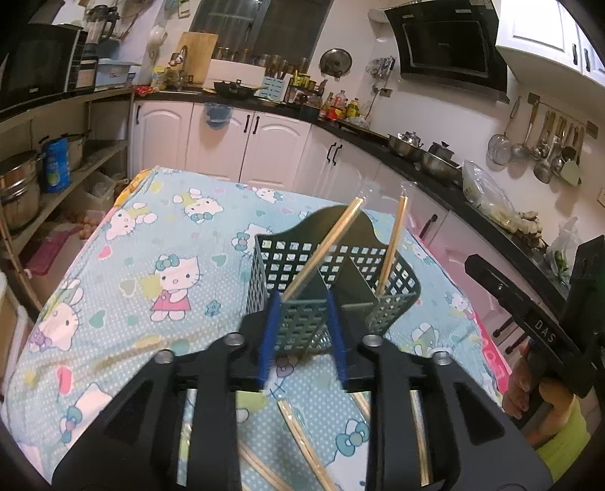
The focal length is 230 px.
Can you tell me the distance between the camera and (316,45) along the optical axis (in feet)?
5.03

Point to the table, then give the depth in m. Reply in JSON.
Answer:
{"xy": [159, 272], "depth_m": 0.279}

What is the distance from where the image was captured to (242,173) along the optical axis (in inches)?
62.23

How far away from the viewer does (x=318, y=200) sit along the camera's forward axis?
0.65m

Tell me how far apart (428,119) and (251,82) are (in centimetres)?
142.3

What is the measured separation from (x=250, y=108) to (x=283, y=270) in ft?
4.62

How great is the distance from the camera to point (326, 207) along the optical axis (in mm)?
223

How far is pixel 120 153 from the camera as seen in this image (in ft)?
3.58

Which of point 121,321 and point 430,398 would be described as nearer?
point 430,398

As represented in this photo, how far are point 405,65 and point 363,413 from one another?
6.101 feet

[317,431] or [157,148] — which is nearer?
[317,431]

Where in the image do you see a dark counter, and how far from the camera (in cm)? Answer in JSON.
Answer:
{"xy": [435, 178], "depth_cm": 67.1}

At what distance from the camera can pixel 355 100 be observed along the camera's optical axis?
178.3cm

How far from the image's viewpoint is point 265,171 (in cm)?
162.3

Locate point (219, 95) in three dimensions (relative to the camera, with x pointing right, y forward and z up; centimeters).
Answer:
(-54.9, 126.3, 96.6)

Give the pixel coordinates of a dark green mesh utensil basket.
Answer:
(329, 280)

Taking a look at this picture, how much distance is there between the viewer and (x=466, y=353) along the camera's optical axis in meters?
0.30

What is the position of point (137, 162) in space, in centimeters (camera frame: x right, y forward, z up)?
(-113.1, 123.8, 53.7)

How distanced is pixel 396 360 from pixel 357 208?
0.18 metres

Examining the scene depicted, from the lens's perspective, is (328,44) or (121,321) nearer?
(121,321)
